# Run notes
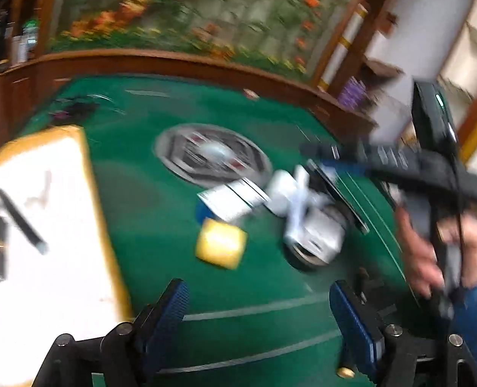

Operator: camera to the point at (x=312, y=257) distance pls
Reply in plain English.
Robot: It's 246 mm away.
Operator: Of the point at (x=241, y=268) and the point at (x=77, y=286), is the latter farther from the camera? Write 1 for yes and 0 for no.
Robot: 0
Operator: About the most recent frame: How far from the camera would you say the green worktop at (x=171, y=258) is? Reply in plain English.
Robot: The green worktop at (x=171, y=258) sits about 217 mm away.
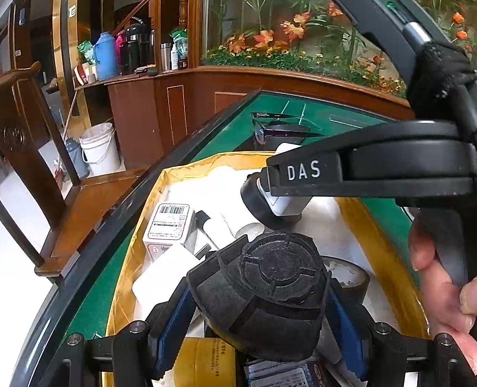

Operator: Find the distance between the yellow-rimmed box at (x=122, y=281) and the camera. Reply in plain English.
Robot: Maybe 132 mm.
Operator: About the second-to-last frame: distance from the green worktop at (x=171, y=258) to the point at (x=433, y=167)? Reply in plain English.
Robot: Roughly 237 mm in a straight line.
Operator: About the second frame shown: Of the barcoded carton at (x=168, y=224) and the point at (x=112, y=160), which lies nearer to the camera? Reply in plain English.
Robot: The barcoded carton at (x=168, y=224), it seems.
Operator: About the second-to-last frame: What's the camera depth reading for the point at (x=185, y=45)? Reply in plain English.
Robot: About 1137 mm from the camera.
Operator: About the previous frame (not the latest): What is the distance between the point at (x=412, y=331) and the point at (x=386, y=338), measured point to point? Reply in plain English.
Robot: It comes to 280 mm.
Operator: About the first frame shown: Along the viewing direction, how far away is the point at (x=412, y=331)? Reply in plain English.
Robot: Roughly 213 mm from the viewpoint.
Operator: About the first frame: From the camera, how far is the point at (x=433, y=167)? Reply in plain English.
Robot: The depth is 113 mm.
